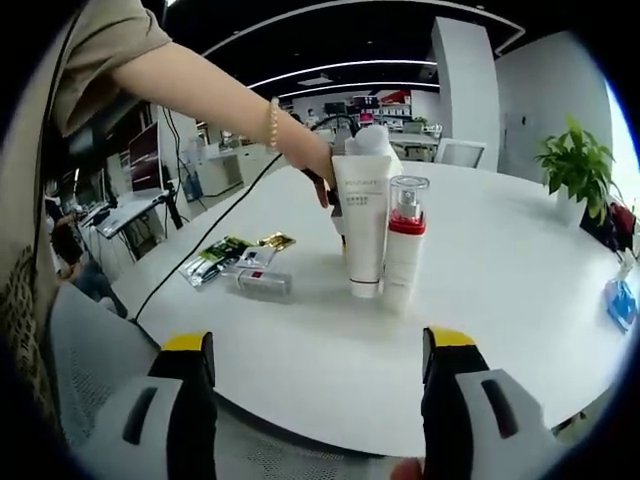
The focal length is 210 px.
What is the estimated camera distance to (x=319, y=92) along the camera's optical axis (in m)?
4.655

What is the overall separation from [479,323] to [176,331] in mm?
430

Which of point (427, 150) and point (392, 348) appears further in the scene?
point (427, 150)

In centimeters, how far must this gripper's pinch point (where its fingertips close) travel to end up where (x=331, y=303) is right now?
15.6

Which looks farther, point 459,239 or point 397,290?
point 459,239

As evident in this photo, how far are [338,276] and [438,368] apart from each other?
261mm

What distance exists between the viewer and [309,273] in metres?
0.341

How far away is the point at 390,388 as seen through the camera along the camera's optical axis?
0.537 ft

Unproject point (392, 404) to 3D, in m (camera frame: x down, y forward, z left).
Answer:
(0.158, 0.148, -0.072)

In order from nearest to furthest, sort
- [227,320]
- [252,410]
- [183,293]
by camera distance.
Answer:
[252,410], [227,320], [183,293]

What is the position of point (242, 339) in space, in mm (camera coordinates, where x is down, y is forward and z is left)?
(129, 239, 97)

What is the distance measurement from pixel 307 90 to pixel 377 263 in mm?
6009

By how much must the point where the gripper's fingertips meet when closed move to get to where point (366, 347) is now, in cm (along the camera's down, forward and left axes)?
(6.7, 8.5, -4.4)

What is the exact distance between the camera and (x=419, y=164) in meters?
0.927

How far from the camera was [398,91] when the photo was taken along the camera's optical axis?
13.912 feet

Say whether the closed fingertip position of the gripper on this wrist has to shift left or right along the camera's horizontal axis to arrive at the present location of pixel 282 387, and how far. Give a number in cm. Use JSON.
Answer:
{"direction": "left", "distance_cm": 4.8}

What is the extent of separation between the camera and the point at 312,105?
16.143 ft

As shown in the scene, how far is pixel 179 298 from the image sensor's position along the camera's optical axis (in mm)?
313

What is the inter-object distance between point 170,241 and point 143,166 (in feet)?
1.081

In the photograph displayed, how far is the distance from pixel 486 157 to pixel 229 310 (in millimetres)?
2832

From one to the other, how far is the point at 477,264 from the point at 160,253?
2.431 feet

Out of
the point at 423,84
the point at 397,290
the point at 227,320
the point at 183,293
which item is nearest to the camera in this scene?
the point at 397,290

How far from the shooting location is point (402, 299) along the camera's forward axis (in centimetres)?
23.4

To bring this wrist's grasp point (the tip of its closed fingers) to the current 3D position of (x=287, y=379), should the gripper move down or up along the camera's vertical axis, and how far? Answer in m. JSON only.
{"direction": "down", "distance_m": 0.094}

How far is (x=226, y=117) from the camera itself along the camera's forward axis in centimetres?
18.7

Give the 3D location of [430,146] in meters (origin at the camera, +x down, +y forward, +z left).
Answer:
(-1.039, 1.934, -1.248)
